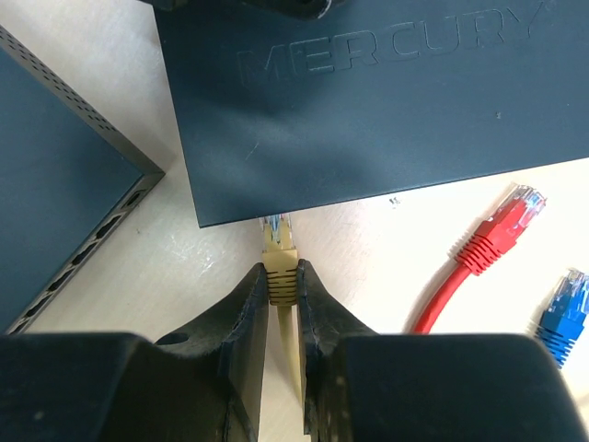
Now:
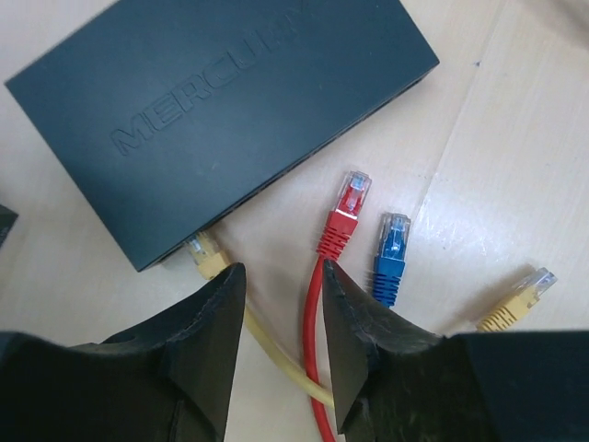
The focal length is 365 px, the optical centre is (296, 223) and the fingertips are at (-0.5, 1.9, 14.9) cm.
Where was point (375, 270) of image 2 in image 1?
[543, 325]
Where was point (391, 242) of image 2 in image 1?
[577, 303]
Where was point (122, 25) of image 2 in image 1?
out of view
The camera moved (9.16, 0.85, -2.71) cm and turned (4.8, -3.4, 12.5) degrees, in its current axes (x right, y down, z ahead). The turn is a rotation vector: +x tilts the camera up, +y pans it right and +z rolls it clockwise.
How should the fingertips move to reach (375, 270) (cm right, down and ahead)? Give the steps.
Same point in image 1: (543, 325)
Lens distortion: small
Without the rotation = (543, 325) rotated by (-4.8, 3.4, -12.5) degrees = (603, 301)
Parallax in x = 603 − 375 = 228 px
Pixels from centre = 603 − 296 = 307 px
Depth = (focal length × move right − pixels from centre × move ahead) ÷ parallax = (365 × 9.16 − 307 × (-2.71)) ÷ 228 = (3343.4 − (-831.97)) ÷ 228 = 4175.37 ÷ 228 = 18.3 cm
Right of the camera = (x − centre x) × depth ÷ focal length = (375 − 296) × 18.3 ÷ 365 = 4.0 cm
Down from the camera = (y − centre y) × depth ÷ focal length = (270 − 223) × 18.3 ÷ 365 = 2.4 cm
From the fingertips = (right, down, depth) − fingertips = (4.0, 2.4, 18.3) − (-0.5, 1.9, 14.9) = (4.5, 0.5, 3.4) cm
Between the fingers? no
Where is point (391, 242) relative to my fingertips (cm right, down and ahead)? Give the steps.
Same point in image 1: (577, 303)
Lens distortion: small
Without the rotation = (577, 303) rotated by (-4.8, 3.4, -12.5) degrees = (633, 270)
Parallax in x = 633 − 391 = 242 px
Pixels from centre = 633 − 296 = 337 px
Depth = (focal length × move right − pixels from centre × move ahead) ÷ parallax = (365 × 9.16 − 337 × (-2.71)) ÷ 242 = (3343.4 − (-913.27)) ÷ 242 = 4256.67 ÷ 242 = 17.6 cm
Right of the camera = (x − centre x) × depth ÷ focal length = (391 − 296) × 17.6 ÷ 365 = 4.6 cm
Down from the camera = (y − centre y) × depth ÷ focal length = (242 − 223) × 17.6 ÷ 365 = 0.9 cm
From the fingertips = (right, down, depth) − fingertips = (4.6, 0.9, 17.6) − (-0.5, 1.9, 14.9) = (5.1, -1.0, 2.7) cm
Between the fingers? no
